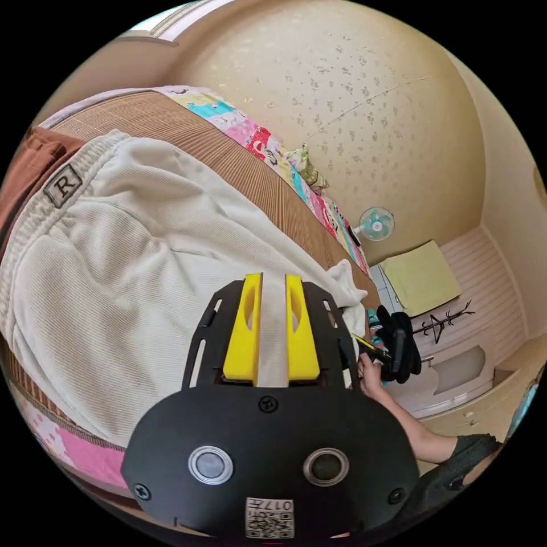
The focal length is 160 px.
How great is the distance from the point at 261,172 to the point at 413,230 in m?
2.396

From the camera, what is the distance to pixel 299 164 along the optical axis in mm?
1087

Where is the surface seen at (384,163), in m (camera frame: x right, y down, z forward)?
(1.123, -1.189, 1.160)

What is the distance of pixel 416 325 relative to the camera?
178.2cm

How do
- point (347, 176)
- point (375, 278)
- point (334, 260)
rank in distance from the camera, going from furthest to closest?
point (375, 278)
point (347, 176)
point (334, 260)

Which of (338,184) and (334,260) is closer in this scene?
(334,260)

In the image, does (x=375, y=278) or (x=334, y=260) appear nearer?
(x=334, y=260)

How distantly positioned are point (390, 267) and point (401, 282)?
12.33 inches

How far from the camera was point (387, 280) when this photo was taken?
83.40 inches

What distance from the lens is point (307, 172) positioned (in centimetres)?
115.4

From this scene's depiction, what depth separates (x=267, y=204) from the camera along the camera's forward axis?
0.507 metres

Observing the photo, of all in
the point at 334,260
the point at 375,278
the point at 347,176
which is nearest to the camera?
the point at 334,260

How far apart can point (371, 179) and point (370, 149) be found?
0.342 metres

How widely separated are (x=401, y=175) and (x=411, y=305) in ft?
5.569

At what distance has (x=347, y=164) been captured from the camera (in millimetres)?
1259

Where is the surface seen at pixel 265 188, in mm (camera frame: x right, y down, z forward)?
(-37, -339, 546)

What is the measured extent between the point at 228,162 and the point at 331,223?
3.117 feet

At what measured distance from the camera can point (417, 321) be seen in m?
1.783

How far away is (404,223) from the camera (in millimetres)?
1720

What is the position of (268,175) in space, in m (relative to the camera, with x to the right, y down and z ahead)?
(-0.032, -0.462, 0.629)

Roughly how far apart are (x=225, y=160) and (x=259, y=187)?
0.497ft

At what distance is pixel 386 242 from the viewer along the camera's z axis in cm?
201.4
